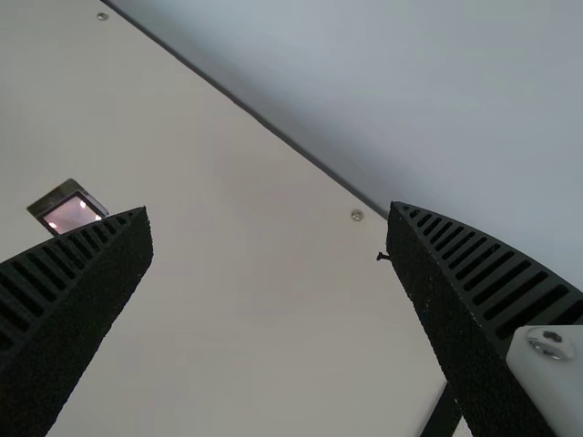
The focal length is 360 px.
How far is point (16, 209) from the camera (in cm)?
35.2
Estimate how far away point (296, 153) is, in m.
0.429
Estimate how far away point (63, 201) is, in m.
0.363
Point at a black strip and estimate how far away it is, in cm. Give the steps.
Pixel: (442, 423)
Edges: (434, 410), (458, 422)
Apparent size = √((458 − 434)² + (422 − 410)²) = 27 px
True size ≈ 2.4 cm
Distance = focal length × true size / apparent size = 360 × 2.4 / 27 = 32.0 cm
